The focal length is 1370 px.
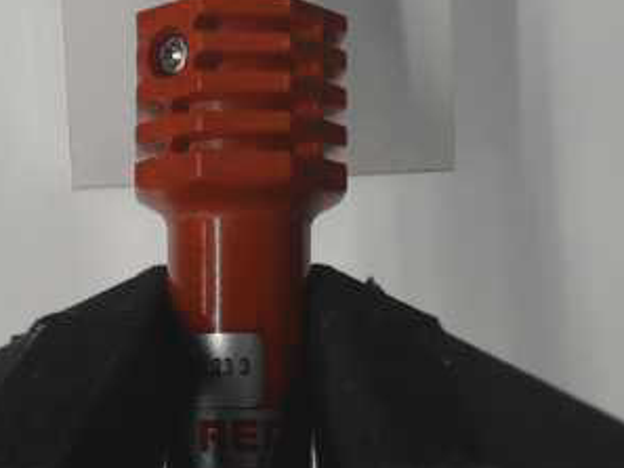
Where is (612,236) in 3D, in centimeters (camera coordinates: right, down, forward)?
(4.8, 0.0, 21.9)

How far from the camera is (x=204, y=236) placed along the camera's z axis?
0.150 meters

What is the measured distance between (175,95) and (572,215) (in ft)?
0.290

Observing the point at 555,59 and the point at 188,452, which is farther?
the point at 555,59

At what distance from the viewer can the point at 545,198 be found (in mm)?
217

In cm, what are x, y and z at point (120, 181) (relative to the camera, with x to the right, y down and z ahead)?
(-2.7, -0.7, 19.1)

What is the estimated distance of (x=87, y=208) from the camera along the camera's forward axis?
0.685 feet

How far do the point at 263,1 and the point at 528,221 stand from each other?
81 millimetres

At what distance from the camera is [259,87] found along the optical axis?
148mm

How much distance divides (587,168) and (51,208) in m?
0.084

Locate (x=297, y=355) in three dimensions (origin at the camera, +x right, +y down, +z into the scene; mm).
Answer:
(-2, 13, 151)

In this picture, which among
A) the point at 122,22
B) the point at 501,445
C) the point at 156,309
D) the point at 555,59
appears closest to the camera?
the point at 501,445

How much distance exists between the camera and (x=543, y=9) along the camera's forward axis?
0.214m

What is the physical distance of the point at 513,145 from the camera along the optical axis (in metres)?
0.216

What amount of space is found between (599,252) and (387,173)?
42 mm

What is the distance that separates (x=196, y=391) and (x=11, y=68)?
7.9 cm

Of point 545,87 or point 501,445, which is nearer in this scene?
point 501,445

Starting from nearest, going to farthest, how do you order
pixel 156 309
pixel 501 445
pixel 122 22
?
1. pixel 501 445
2. pixel 156 309
3. pixel 122 22

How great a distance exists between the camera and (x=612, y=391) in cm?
22.1

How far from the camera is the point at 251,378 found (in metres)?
0.147

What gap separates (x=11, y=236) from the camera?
208mm

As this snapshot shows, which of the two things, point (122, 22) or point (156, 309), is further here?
point (122, 22)

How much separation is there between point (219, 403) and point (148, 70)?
3.9cm
